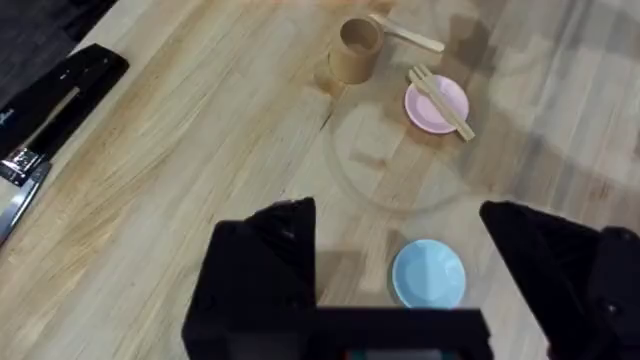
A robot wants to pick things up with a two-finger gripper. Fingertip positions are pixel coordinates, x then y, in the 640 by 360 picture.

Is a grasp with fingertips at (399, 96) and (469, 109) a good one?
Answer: Yes

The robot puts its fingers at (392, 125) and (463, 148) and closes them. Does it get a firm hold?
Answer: No

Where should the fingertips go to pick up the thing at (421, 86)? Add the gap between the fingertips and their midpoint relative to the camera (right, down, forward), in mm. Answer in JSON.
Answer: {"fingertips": [[399, 107], [469, 104]], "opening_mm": 90, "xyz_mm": [147, -97, 454]}

